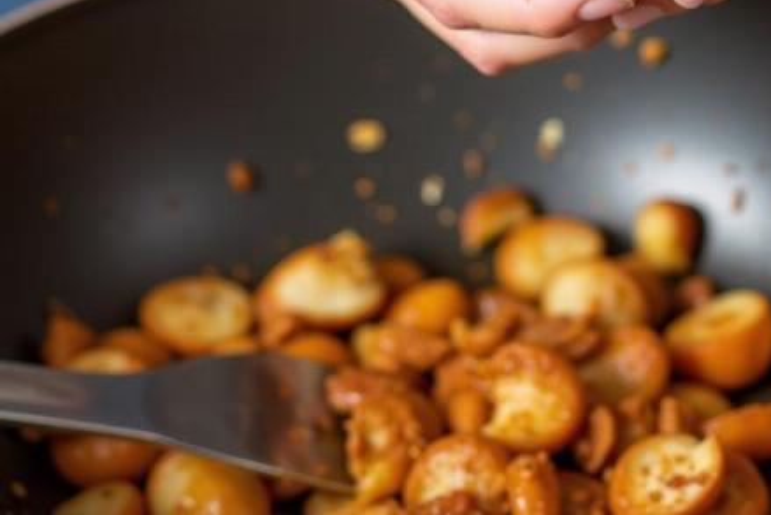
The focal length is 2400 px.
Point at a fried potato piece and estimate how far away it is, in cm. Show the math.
Pixel: (324, 285)
Endpoints: (257, 299), (378, 275)
Size in pixels = √((378 - 257)² + (299 - 275)²) = 123 px
Actual size ≈ 3.2 cm
Distance = focal length × actual size / size in pixels = 2400 × 3.2 / 123 = 62.4 cm
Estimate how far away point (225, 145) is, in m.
0.66
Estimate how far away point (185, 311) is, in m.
0.62
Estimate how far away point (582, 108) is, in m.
0.67
